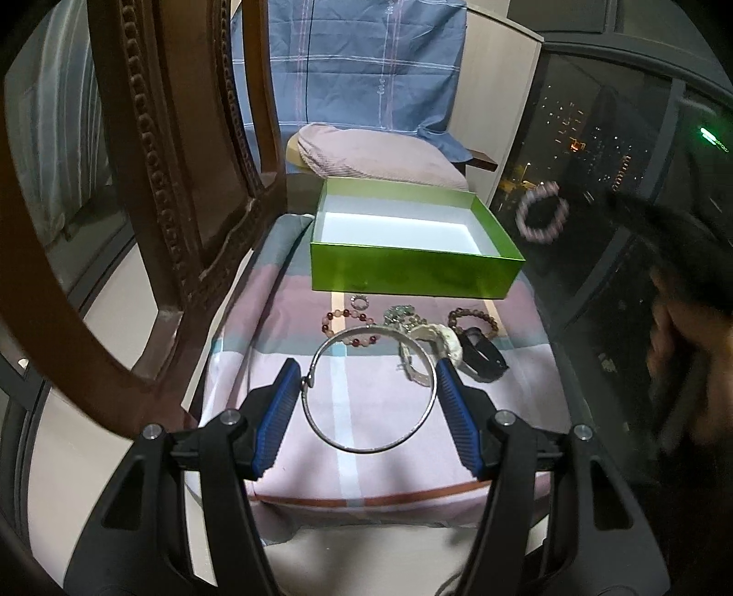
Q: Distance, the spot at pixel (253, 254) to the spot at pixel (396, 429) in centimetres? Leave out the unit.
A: 27.2
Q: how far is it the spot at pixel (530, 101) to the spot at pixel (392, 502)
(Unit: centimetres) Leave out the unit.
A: 144.1
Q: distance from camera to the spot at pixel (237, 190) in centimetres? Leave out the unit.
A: 26.9
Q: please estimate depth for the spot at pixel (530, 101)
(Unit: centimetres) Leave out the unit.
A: 89.2
